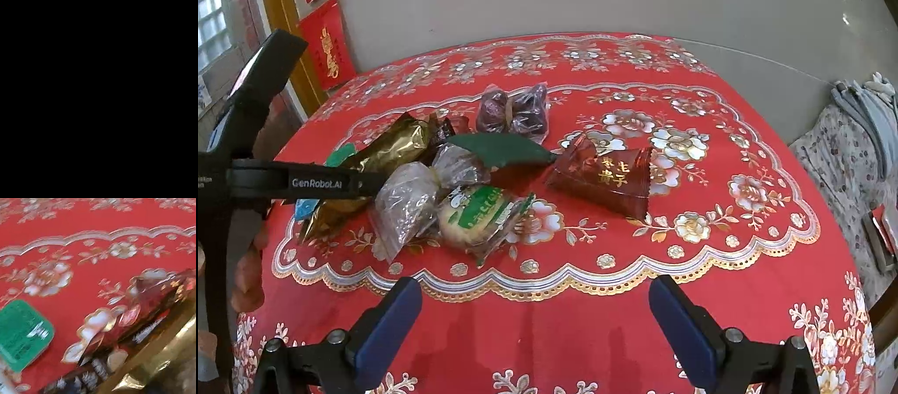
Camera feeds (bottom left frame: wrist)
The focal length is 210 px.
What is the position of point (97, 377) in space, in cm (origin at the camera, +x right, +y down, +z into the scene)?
(-0.1, 4.6, 11.0)

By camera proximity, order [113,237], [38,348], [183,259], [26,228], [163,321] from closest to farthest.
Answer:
[163,321]
[38,348]
[183,259]
[113,237]
[26,228]

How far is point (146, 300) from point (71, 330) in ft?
0.227

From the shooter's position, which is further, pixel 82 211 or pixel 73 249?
pixel 82 211

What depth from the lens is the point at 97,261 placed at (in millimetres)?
208

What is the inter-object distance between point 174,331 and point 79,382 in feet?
0.204

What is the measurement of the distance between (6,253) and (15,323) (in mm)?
118

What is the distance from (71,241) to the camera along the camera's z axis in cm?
23.0

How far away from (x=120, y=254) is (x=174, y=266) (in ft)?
0.186

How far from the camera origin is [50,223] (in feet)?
0.846

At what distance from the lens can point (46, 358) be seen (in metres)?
0.147

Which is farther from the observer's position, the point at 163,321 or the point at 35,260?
the point at 35,260

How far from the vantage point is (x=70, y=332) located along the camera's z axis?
0.160m

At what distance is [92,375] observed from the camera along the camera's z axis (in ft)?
0.368

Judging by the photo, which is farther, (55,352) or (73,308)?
(73,308)

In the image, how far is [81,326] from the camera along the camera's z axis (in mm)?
163

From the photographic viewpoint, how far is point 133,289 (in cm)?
18.5

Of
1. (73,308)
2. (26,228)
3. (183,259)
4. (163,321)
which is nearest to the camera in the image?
(163,321)

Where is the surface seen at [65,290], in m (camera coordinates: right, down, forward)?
(-0.029, -0.005, 0.186)

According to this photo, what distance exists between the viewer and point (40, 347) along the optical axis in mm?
135

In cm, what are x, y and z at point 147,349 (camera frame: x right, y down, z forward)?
(2.6, 2.7, 10.3)

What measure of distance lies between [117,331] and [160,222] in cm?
19.8

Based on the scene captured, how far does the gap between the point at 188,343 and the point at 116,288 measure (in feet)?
0.307
